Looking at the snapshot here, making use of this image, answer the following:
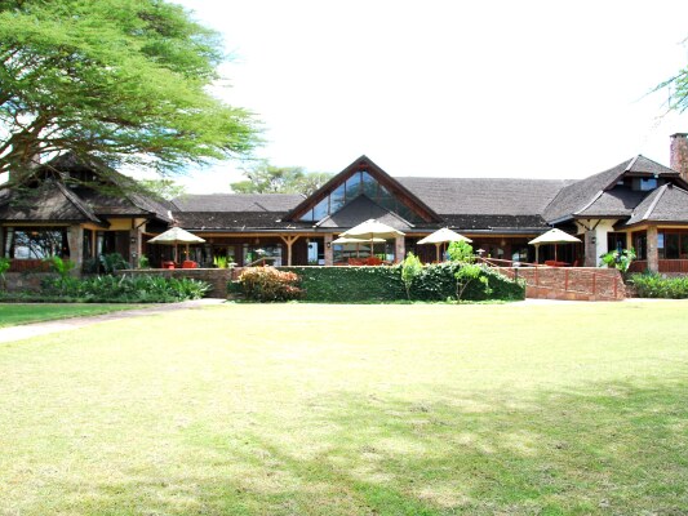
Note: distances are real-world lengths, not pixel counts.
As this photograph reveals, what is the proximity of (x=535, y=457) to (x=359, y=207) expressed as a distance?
26.2m

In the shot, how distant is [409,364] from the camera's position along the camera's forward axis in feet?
21.7

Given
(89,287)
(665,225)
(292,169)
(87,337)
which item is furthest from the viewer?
(292,169)

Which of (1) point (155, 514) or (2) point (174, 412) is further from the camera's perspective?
(2) point (174, 412)

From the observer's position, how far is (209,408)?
15.0 ft

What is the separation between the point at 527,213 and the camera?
104ft

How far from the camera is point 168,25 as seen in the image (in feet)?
60.3

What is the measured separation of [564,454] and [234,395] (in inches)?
112

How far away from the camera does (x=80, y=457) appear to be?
3.44 meters

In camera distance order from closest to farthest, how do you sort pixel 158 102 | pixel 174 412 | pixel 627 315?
pixel 174 412 → pixel 627 315 → pixel 158 102

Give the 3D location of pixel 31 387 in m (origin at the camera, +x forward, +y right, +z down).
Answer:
(5.42, -3.00, 1.25)

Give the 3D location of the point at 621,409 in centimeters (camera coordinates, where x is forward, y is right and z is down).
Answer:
(442, 219, 120)

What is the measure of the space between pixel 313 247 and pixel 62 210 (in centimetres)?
1255

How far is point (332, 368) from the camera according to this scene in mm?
6380

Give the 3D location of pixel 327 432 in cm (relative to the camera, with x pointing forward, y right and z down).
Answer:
(389, -12, 121)

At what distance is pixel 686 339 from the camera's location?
8559mm

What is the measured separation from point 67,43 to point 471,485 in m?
14.0

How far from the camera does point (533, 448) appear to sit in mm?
3539

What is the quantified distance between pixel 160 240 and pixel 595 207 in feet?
66.5

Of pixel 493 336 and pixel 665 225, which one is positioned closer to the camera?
pixel 493 336

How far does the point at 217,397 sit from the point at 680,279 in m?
23.1

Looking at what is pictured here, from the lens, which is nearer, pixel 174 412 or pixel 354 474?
pixel 354 474

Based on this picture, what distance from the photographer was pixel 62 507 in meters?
2.77
